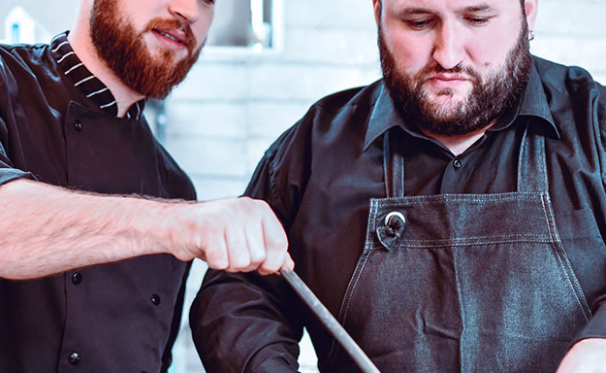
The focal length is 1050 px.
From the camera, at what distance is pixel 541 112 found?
1.51 metres

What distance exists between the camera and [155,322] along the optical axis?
5.37 ft

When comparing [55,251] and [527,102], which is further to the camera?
[527,102]

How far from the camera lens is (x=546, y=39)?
3.08 metres

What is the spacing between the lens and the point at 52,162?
159cm

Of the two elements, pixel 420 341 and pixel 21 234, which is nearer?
pixel 21 234

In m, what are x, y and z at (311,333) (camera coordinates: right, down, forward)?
(0.01, 0.23, 1.62)

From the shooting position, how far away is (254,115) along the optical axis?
2.99 metres

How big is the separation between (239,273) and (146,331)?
7.0 inches

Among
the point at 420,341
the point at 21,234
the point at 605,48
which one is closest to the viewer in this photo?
the point at 21,234

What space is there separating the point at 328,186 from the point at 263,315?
0.71 ft

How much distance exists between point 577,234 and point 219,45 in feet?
6.15

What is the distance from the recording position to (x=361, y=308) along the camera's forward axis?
1.49 meters

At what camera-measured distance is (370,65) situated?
302 centimetres

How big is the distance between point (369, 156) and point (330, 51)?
58.4 inches

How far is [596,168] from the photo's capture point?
1475 millimetres

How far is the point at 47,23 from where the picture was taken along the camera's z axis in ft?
10.0

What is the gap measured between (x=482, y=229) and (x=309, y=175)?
295mm

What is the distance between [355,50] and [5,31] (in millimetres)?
1014

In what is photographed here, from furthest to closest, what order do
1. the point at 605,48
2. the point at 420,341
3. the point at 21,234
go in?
the point at 605,48, the point at 420,341, the point at 21,234

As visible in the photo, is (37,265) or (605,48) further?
(605,48)

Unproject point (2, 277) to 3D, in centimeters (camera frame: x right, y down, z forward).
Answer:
(-35, 11, 122)

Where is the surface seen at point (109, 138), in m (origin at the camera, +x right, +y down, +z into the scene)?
(-0.30, -0.07, 1.64)
